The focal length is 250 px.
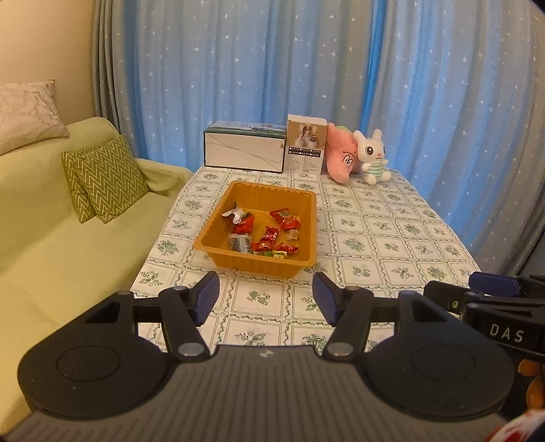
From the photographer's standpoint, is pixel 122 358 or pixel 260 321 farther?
pixel 260 321

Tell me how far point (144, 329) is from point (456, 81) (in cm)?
132.4

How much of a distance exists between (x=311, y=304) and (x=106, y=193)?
1140 millimetres

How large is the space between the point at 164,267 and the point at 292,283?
24.9 cm

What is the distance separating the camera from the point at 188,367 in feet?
0.171

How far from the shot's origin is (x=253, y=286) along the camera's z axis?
447 millimetres

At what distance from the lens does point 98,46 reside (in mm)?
1072

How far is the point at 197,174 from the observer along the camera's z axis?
0.805 m

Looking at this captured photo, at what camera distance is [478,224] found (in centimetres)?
102.9

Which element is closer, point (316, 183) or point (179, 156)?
point (316, 183)

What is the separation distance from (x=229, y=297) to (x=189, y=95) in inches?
44.22

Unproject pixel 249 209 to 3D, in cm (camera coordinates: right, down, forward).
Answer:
(-4.1, -1.4, 65.9)

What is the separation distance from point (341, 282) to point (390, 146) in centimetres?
76.7

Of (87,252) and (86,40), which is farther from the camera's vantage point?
(86,40)

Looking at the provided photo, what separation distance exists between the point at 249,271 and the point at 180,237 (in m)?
0.183

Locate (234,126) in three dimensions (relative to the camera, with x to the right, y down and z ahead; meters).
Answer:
(-0.113, -0.321, 0.877)

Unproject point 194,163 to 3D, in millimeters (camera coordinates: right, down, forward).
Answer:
(-408, -295, 1392)

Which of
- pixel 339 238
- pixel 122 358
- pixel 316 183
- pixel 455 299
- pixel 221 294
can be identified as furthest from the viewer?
pixel 316 183

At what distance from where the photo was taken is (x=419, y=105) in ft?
2.889

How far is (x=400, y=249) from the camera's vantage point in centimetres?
55.9

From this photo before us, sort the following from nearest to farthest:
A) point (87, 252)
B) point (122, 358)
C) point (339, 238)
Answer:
point (122, 358) < point (339, 238) < point (87, 252)

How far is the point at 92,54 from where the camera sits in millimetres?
1095

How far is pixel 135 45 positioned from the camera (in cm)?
108.0
